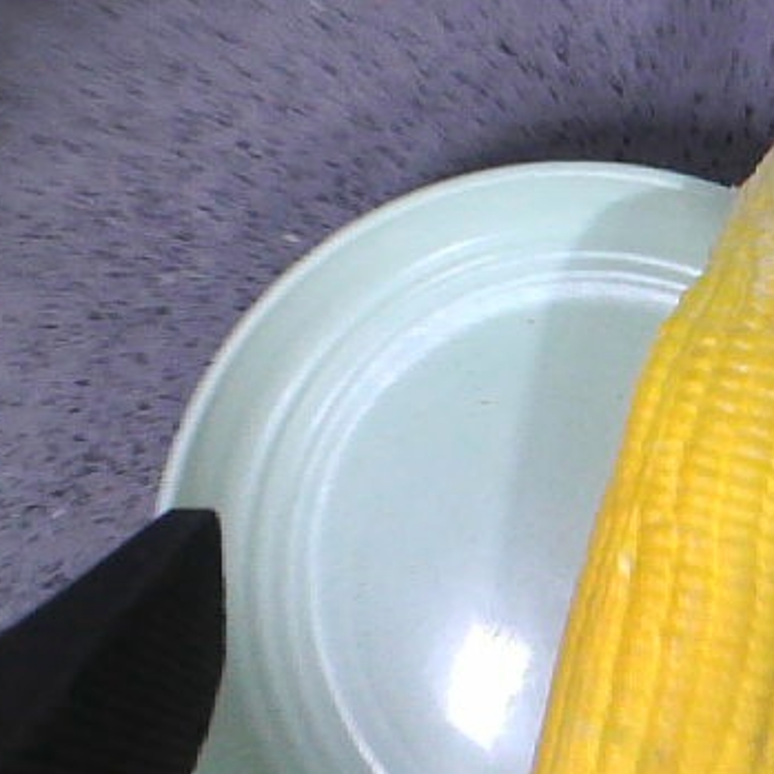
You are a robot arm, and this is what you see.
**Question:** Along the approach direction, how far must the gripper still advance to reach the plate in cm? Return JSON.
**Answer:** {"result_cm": 12.9}

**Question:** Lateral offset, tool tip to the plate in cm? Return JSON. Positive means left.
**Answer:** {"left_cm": 2.9}

